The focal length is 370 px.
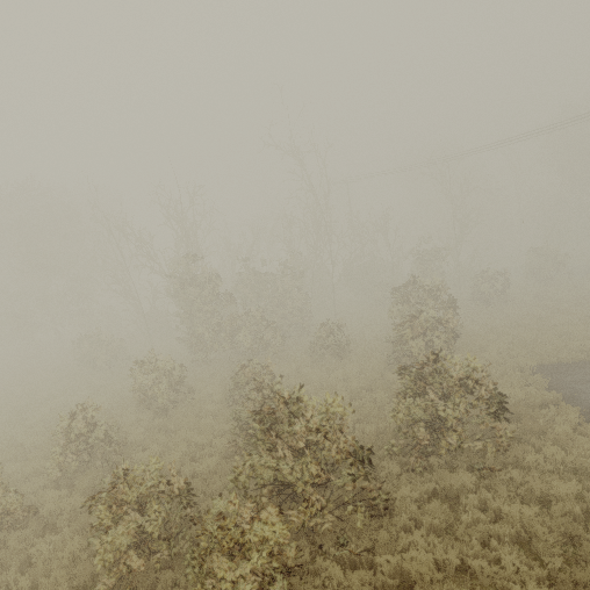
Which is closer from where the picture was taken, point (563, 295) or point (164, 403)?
point (164, 403)

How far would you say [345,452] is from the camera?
7038mm

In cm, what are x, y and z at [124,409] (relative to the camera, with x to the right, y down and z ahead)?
(-748, 506, 1537)

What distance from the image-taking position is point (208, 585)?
195 inches

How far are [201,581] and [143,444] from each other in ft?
23.1

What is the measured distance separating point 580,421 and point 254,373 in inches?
386

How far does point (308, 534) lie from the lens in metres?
7.65

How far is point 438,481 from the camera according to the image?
333 inches

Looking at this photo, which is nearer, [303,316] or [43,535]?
[43,535]

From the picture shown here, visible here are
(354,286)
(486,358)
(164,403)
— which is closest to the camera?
(164,403)

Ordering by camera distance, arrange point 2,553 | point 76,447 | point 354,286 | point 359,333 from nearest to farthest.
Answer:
1. point 2,553
2. point 76,447
3. point 359,333
4. point 354,286

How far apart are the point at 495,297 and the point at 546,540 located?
77.4ft

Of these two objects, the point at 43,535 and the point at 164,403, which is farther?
the point at 164,403

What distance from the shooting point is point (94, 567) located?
6.72 meters

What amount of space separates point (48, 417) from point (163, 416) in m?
5.72

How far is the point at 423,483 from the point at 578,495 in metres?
3.11

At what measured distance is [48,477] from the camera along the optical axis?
10.5m

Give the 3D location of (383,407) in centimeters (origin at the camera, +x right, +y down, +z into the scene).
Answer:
(305, 399, 1300)

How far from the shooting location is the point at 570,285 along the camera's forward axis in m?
27.3

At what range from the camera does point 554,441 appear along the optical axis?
9.57 m
